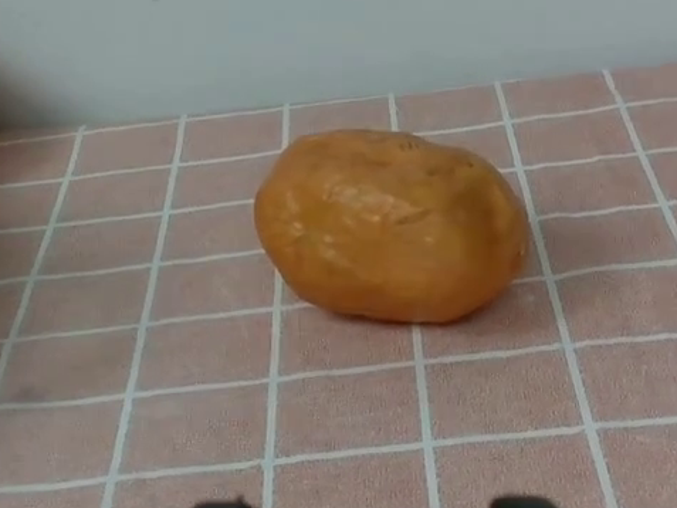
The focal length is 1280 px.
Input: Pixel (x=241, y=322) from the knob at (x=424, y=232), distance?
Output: No knob in this image
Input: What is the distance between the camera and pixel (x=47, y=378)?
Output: 0.444 m
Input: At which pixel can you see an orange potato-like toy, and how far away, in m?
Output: (x=391, y=224), 0.409 m
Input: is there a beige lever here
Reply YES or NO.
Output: NO
